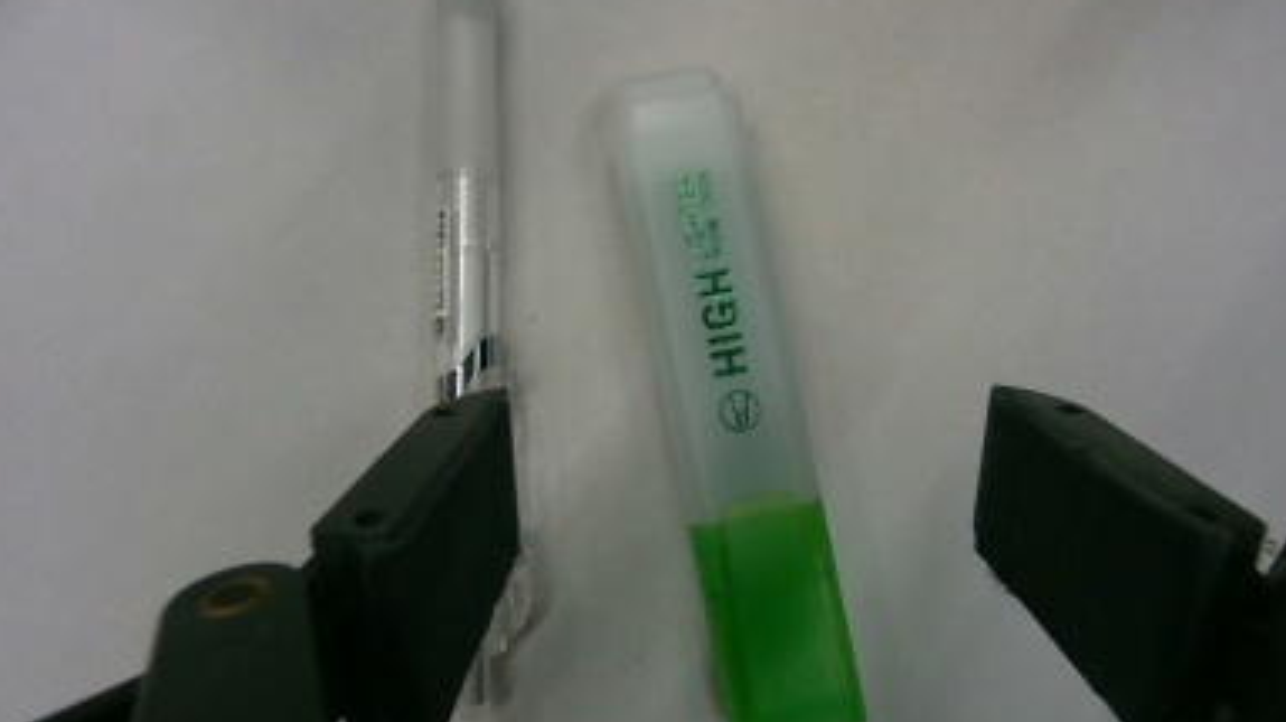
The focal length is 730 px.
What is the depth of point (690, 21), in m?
0.147
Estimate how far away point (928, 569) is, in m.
0.137
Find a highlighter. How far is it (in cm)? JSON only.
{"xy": [787, 676], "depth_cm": 12.0}
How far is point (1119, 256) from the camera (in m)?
0.145
